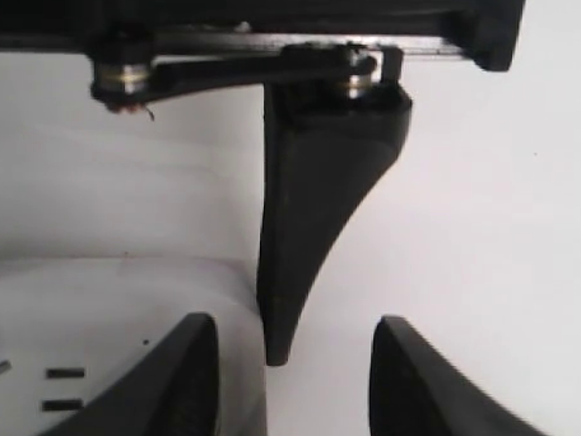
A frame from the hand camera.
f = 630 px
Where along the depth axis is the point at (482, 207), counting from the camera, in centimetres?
Close to 20.6 cm.
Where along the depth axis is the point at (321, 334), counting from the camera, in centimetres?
Close to 17.7 cm.
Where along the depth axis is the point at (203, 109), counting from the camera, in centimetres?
Close to 20.4 cm.
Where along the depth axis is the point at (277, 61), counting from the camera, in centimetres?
Close to 9.8 cm.
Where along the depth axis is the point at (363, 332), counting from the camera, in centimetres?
Close to 18.0 cm.
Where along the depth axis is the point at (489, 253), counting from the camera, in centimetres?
Close to 19.9 cm.
